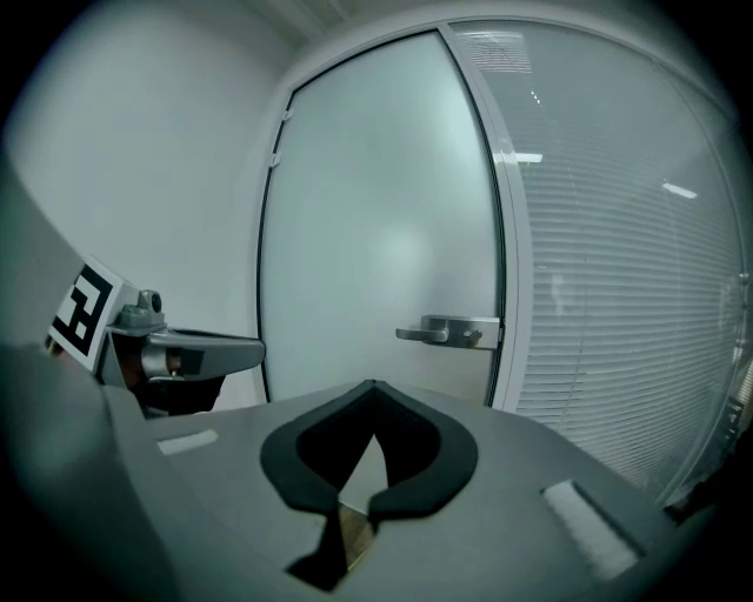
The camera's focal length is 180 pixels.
the handle width (real) = 6.2 cm
the handle depth (from camera) = 34.5 cm
